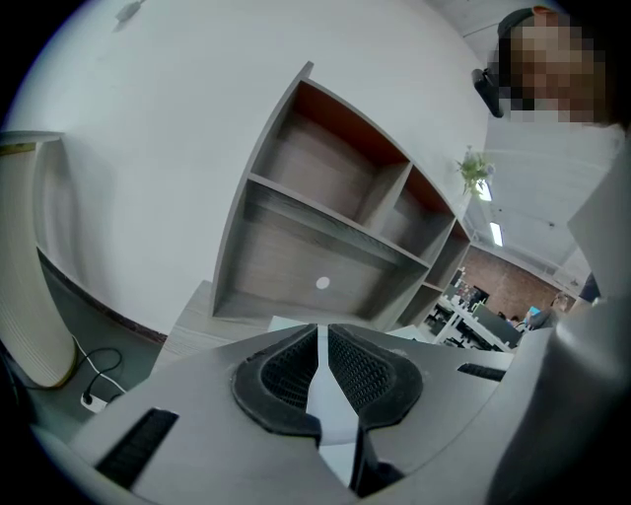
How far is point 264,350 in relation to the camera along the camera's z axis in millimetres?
68

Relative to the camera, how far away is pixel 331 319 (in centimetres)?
53.0

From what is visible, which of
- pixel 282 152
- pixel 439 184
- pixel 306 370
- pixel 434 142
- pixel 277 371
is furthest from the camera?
pixel 439 184

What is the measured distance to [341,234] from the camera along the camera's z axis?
1.494ft

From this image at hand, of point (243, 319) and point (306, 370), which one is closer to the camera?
point (306, 370)

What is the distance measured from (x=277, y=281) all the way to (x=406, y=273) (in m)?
0.487

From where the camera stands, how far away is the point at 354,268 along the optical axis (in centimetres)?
52.7

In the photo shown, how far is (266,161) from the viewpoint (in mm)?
330

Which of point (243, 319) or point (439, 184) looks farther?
point (439, 184)

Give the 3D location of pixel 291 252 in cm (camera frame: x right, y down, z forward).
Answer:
(-7.9, 0.1, 43.9)

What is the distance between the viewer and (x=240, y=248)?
39.1 centimetres

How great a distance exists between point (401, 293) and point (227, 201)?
0.663m

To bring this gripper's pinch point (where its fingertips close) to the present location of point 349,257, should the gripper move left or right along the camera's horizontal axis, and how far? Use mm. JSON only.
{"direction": "right", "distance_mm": 101}

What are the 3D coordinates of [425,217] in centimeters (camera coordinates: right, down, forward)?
(44.2, -14.1, 52.7)

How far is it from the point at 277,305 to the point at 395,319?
1.463 ft

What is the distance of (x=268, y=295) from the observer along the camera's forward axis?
470mm

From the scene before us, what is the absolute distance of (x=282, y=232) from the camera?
0.410m

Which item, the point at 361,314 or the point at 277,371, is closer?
the point at 277,371

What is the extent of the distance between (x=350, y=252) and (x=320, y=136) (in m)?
0.365

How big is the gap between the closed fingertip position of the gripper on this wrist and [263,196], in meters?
0.341

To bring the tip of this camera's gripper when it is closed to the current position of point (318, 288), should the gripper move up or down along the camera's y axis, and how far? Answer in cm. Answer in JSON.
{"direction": "down", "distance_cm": 7.7}

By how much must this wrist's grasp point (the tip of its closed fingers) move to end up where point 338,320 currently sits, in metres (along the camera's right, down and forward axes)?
(0.072, 0.211, 0.430)

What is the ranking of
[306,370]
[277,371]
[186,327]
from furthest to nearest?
1. [186,327]
2. [306,370]
3. [277,371]

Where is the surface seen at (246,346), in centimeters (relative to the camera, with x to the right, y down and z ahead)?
(-4.0, 5.4, 7.2)

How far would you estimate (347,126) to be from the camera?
0.932 feet

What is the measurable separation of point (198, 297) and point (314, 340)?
402 mm

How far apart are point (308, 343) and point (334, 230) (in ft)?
1.247
